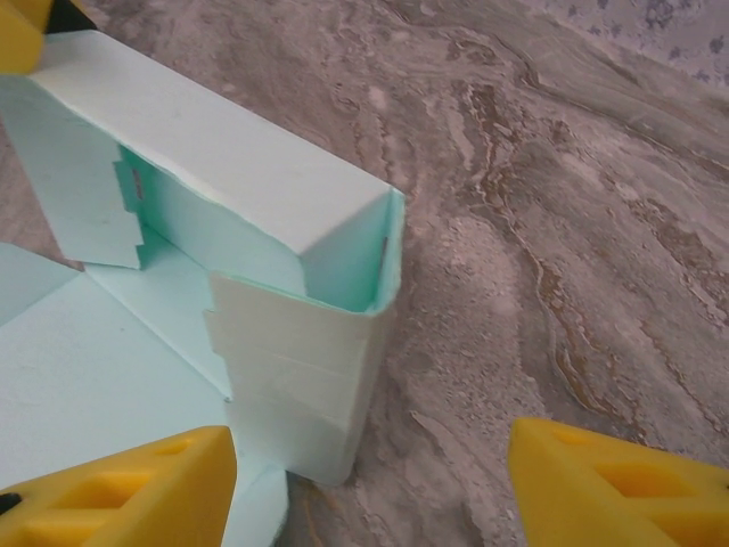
**Is the folded end wall at <302, 376> further back in the scene than the spot at pixel <296, 530>?
Options: Yes | No**
No

**Distance of the spot at pixel <556, 26> from the lens?
Options: 44.0 centimetres | 118.0 centimetres | 72.1 centimetres**
44.0 centimetres

**Is the spot at pixel <395, 231> farther from the camera than the spot at pixel <553, 233>, or is it the other way around?
Options: the spot at pixel <395, 231> | the spot at pixel <553, 233>**
the spot at pixel <553, 233>

